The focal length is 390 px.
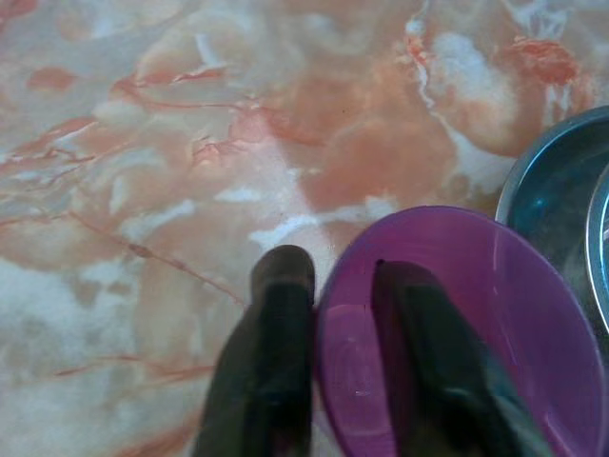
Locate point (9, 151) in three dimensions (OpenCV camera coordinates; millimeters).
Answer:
(-162, -43, 206)

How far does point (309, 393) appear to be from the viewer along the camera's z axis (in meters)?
0.060

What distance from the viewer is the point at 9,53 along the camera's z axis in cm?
23.3

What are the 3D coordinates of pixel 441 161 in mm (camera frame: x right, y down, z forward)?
(74, -38, 209)

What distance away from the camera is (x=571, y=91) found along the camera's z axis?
0.230 m

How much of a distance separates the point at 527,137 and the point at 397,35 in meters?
0.103

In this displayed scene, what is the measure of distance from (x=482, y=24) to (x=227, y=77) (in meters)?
0.172

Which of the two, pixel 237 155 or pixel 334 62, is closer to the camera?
pixel 237 155

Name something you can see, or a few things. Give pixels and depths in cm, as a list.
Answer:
- cup [495,315]: 12.1 cm

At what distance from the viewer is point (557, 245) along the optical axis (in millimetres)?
177

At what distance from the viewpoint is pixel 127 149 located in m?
0.208

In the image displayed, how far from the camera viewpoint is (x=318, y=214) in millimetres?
195

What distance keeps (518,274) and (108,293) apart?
16.9 cm

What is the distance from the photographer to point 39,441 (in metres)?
0.153

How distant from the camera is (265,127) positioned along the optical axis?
0.705ft

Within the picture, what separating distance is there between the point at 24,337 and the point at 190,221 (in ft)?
0.290

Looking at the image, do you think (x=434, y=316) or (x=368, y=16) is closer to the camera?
(x=434, y=316)

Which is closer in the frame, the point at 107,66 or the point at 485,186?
the point at 485,186
